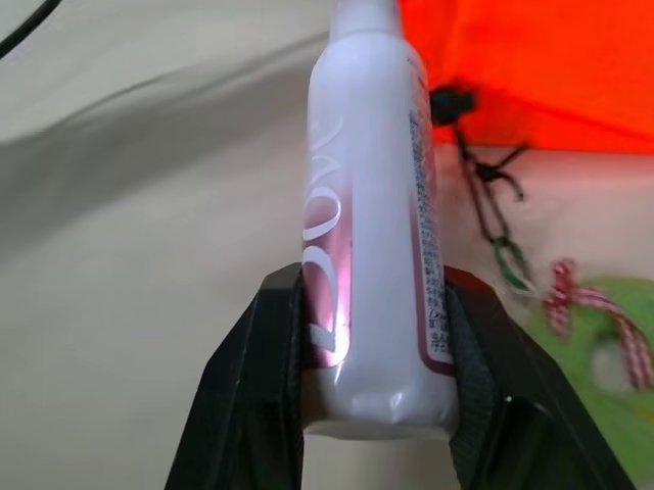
Going straight from the surface at (51, 105) to the surface at (189, 88) covers 80mm.
The surface at (420, 243) has a depth from the camera of 79mm.
The depth at the surface at (189, 88) is 239mm.
The Euclidean distance from the surface at (129, 179) to the surface at (420, 243) measures 164mm.
The real-world distance between the surface at (518, 300) and the surface at (357, 339) is approximately 99mm.
Seen from the camera, the surface at (518, 300) lies at a depth of 145mm.
When the surface at (51, 105) and the surface at (384, 399) are compared by distance to the camera, the closer is the surface at (384, 399).
